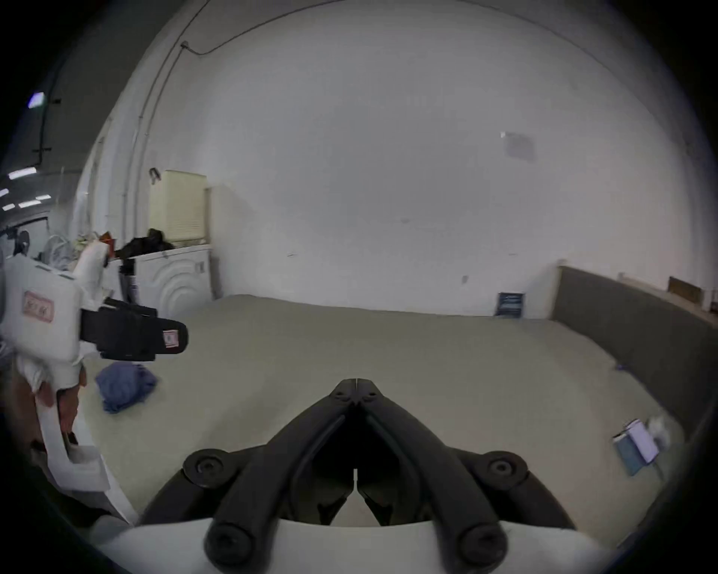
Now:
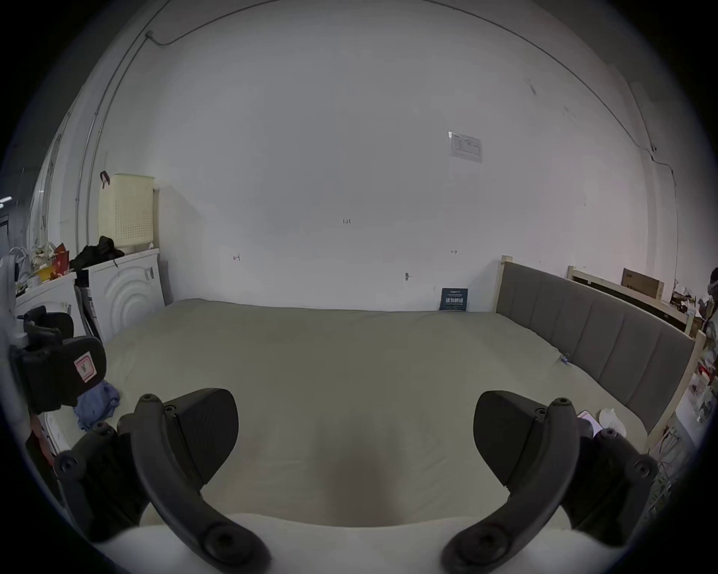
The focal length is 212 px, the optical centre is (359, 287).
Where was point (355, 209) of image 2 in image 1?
[411, 209]
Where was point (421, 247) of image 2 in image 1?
[477, 248]
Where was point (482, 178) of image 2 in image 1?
[536, 177]
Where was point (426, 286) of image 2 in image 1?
[482, 290]
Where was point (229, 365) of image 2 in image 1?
[279, 358]
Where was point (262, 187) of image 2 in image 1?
[316, 187]
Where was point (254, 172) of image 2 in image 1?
[308, 171]
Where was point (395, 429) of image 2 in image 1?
[453, 434]
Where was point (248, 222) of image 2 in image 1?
[302, 220]
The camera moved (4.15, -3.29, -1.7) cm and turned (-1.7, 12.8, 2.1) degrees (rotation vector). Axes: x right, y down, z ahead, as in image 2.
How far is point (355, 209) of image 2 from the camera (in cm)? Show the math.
In image 1: (411, 209)
Lens distortion: small
Without the rotation = (411, 209) rotated by (1.7, -12.8, -2.1) degrees = (360, 203)
Disparity in y = 203 - 209 = -6 px, too small to triangulate
Depth ~ 105.6 cm
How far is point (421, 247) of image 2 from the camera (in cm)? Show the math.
In image 1: (477, 248)
Lens distortion: too large to triangulate
Depth ~ 111.5 cm
